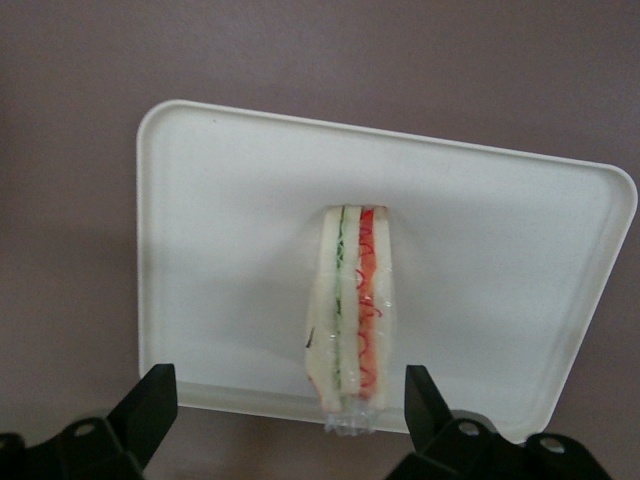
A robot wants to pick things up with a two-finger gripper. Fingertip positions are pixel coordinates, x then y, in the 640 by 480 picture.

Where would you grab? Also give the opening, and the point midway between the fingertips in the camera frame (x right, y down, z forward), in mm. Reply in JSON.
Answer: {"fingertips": [[291, 316], [405, 322]], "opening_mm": 77, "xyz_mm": [18, 51, 264]}

